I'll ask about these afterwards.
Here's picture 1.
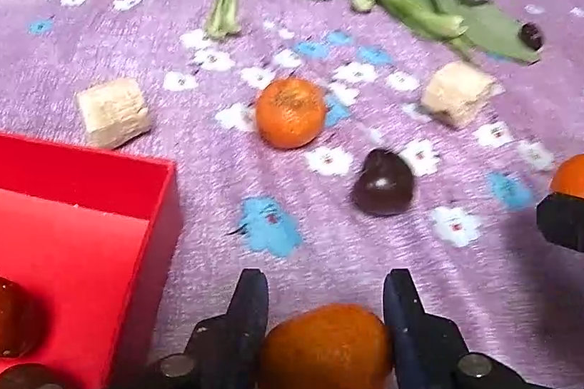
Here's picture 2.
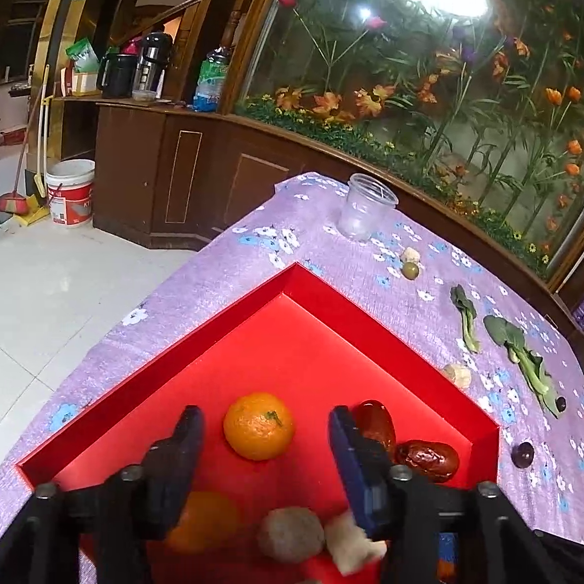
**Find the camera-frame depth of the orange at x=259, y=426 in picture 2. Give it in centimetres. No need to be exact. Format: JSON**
{"answer_cm": 14}

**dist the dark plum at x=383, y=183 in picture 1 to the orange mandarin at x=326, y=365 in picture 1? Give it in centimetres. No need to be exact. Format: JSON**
{"answer_cm": 9}

